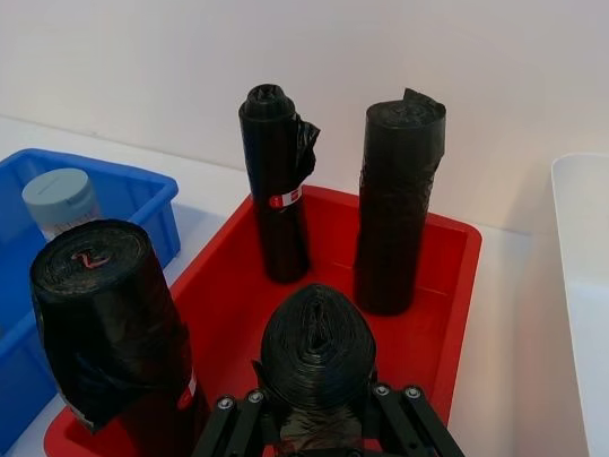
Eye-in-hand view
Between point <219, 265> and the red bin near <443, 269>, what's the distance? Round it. ~17 cm.
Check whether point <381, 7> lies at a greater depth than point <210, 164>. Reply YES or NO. NO.
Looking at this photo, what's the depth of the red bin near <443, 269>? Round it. ~34 cm.
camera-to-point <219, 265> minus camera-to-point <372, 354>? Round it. ~18 cm.
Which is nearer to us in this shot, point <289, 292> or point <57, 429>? Point <57, 429>.
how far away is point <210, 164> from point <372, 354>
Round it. ~42 cm.
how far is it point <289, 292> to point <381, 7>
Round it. ~24 cm.
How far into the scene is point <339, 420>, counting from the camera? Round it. ~14 cm.
